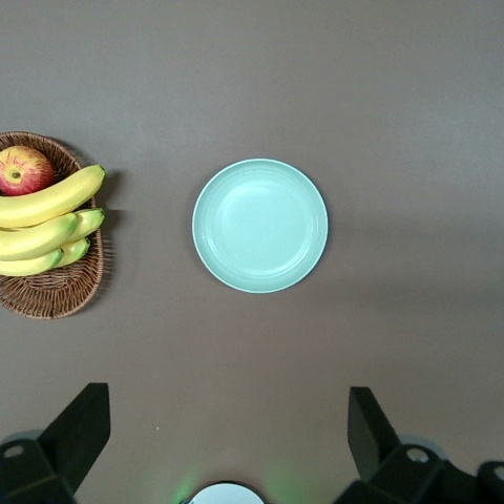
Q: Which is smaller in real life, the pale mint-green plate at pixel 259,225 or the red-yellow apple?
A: red-yellow apple
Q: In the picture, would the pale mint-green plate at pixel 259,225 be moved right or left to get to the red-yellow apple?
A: left
